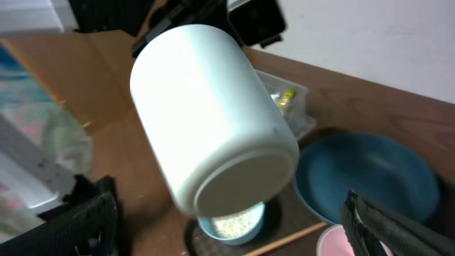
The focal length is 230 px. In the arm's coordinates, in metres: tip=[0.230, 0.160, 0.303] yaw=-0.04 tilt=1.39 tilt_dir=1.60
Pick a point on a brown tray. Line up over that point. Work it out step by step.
Brown tray: pixel (288, 216)
Where the gripper would land: (224, 211)
Gap right in the picture: about 0.012 m
Gap up in the picture: about 0.183 m (measured in the arm's xy plane; from this camera angle, the point appears below the landing spot)
Picture right, in the arm's axes = (cos(yaw), sin(yaw)) = (cos(-0.04), sin(-0.04)) = (0.999, -0.040)
Picture up, in the arm's axes = (-sin(yaw), cos(yaw)) = (0.040, 0.999)
Move = gap right * picture right + gap up * picture up = 0.012 * (0.999, -0.040) + 0.183 * (0.040, 0.999) = (0.019, 0.182) m
Goal = tip + move = (0.230, 0.160) + (0.019, 0.182) = (0.249, 0.342) m
Distance to move = sqrt(0.019^2 + 0.182^2) = 0.183 m
Lined up to begin with (within 0.02 m)? 0.183 >= 0.02, so no
